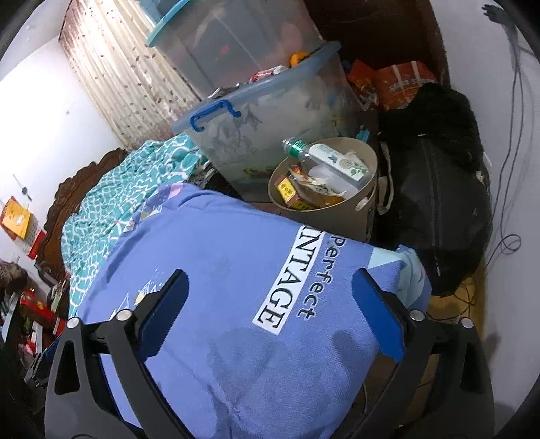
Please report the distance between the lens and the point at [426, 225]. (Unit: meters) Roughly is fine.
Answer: Maybe 0.43 m.
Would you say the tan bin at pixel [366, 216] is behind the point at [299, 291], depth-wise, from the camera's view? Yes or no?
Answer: yes
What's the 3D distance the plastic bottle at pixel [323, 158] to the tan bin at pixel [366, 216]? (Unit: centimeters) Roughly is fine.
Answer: roughly 13 cm
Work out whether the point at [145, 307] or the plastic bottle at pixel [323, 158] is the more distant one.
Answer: The plastic bottle at pixel [323, 158] is deeper.
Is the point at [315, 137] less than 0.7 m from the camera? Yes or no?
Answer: yes
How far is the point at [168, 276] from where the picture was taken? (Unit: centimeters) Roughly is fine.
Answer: Its depth is about 35 cm.
